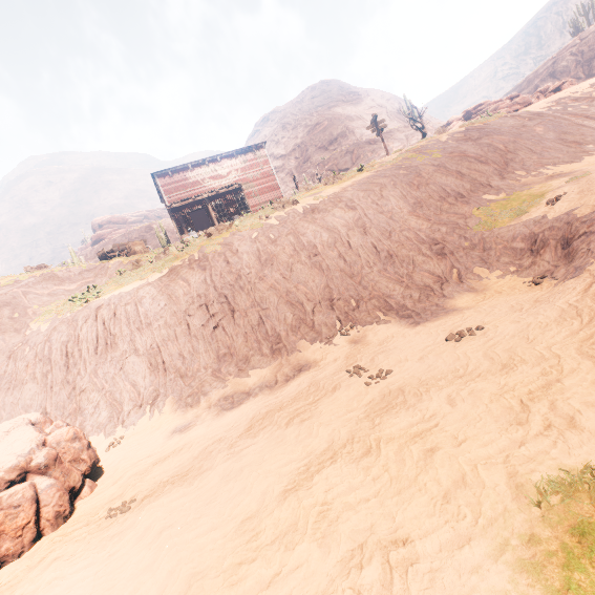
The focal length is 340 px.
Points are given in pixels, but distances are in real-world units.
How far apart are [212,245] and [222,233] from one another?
1596 millimetres

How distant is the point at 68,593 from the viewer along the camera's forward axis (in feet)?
14.6

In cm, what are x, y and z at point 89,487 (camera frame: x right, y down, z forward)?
(-441, 401, 723)

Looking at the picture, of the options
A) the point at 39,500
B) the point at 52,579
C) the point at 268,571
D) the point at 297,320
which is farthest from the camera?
the point at 297,320

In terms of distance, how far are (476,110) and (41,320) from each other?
3713 cm

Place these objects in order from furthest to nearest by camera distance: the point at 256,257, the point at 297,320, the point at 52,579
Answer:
the point at 256,257, the point at 297,320, the point at 52,579

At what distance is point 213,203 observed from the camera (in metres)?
29.1

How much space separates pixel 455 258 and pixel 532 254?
7.49 ft

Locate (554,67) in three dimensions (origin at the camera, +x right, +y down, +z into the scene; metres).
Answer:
(41.31, -37.06, 53.01)

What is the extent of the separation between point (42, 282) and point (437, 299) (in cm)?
2036

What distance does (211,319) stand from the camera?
39.8 ft

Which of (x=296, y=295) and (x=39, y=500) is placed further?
(x=296, y=295)

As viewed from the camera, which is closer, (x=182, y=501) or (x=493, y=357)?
(x=182, y=501)

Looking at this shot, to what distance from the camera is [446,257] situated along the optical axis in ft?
38.8

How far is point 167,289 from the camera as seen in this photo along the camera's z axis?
12.7 metres

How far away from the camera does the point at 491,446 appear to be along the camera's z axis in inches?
157

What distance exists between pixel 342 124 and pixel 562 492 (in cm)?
6075

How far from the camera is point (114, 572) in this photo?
451 centimetres

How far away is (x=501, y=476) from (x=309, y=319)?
27.3ft

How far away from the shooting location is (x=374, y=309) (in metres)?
11.2

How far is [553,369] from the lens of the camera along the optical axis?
195 inches

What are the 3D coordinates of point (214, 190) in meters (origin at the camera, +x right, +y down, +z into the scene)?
(-6.77, -8.80, 27.10)

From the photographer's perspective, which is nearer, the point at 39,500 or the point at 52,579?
the point at 52,579
